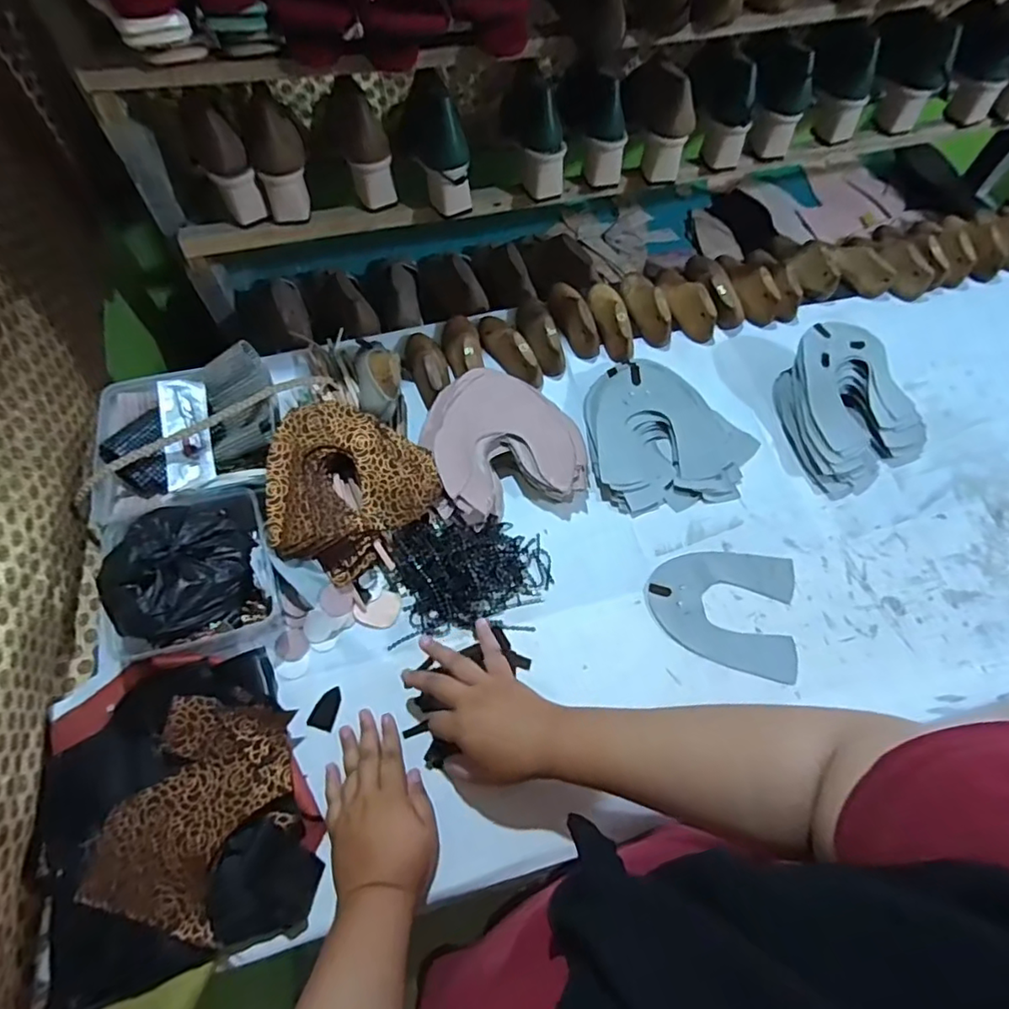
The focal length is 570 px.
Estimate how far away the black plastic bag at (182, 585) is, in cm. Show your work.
Endpoints: (97, 590), (259, 590)
Real span ≈ 16.4 cm
Apparent span = 259 - 97 = 162 px
Distance = focal length × real span / apparent span = 570 × 16.4 / 162 = 57.7 cm
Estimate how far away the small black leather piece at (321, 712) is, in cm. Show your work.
Endpoints: (336, 686), (320, 731)
Real span ≈ 4.9 cm
Apparent span = √((336 - 320)² + (731 - 686)²) = 48 px
Distance = focal length × real span / apparent span = 570 × 4.9 / 48 = 58.2 cm
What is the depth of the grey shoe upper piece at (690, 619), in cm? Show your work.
Endpoints: (645, 597), (792, 597)
Real span ≈ 16.9 cm
Apparent span = 792 - 645 = 147 px
Distance = focal length × real span / apparent span = 570 × 16.9 / 147 = 65.5 cm
